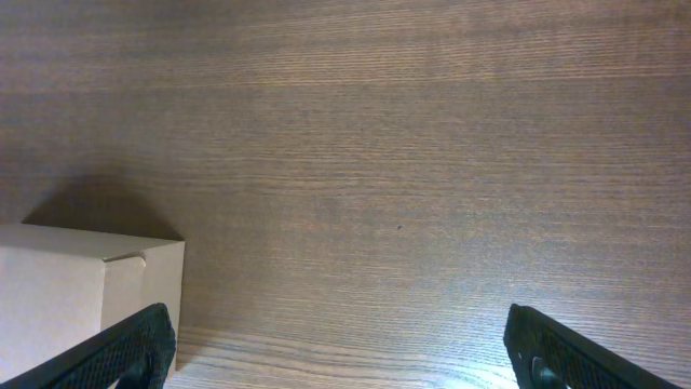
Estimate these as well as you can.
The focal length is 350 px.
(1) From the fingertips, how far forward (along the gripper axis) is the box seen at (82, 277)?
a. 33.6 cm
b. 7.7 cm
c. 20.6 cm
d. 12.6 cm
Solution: d. 12.6 cm
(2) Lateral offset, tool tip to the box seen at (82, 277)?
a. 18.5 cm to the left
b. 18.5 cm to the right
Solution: a. 18.5 cm to the left
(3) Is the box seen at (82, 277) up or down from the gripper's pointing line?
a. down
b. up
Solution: a. down
